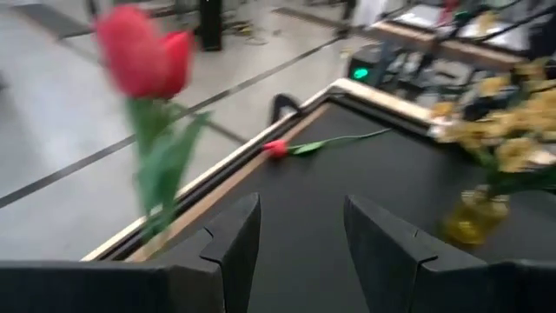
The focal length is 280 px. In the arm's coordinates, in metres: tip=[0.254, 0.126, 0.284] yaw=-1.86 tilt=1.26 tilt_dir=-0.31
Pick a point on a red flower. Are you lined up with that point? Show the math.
Red flower: pixel (178, 40)
Where the gripper would land if lowered vertically: below the image
Error right in the image ≈ -0.079 m
Error up in the image ≈ 0.119 m
Image right, in the arm's axes = (cos(yaw), sin(yaw)) = (cos(-1.86), sin(-1.86)) = (-0.285, -0.958)
Image up, in the arm's axes = (-sin(yaw), cos(yaw)) = (0.958, -0.285)
Move = error right × image right + error up × image up = -0.079 × (-0.285, -0.958) + 0.119 × (0.958, -0.285) = (0.137, 0.042) m
Target = tip + move = (0.254, 0.126) + (0.137, 0.042) = (0.391, 0.168) m
Length of the move = √(0.137² + 0.042²) = 0.143 m
Lined up (within 0.02 m)? 0.143 ≥ 0.02, so no
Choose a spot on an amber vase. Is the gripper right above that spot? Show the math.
Amber vase: pixel (479, 213)
Where the gripper would land if lowered vertically: below the image
Error right in the image ≈ 0.318 m
Error up in the image ≈ 0.217 m
Image right, in the arm's axes = (cos(yaw), sin(yaw)) = (cos(-1.86), sin(-1.86)) = (-0.285, -0.958)
Image up, in the arm's axes = (-sin(yaw), cos(yaw)) = (0.958, -0.285)
Move = error right × image right + error up × image up = 0.318 × (-0.285, -0.958) + 0.217 × (0.958, -0.285) = (0.117, -0.366) m
Target = tip + move = (0.254, 0.126) + (0.117, -0.366) = (0.371, -0.240) m
Length of the move = √(0.117² + (-0.366)²) = 0.384 m
Lined up (within 0.02 m)? 0.384 ≥ 0.02, so no
